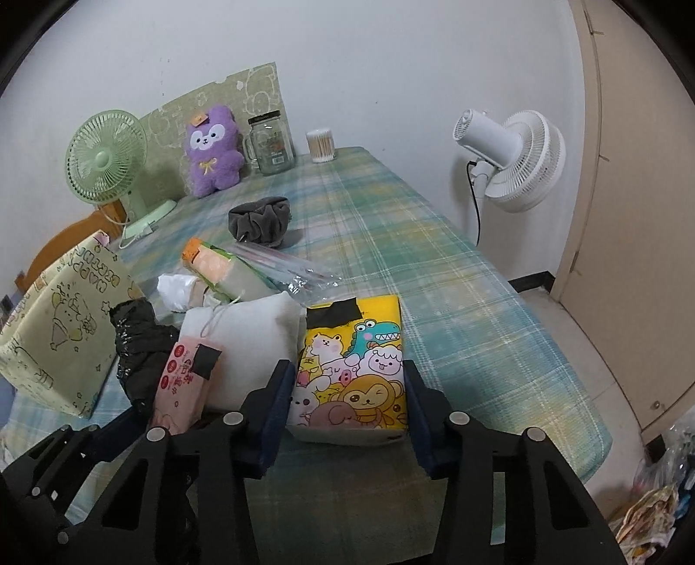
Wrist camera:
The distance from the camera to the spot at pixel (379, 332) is 12 centimeters.
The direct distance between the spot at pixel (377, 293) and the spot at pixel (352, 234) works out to 9 centimeters.
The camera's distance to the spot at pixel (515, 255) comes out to 93 centimeters.
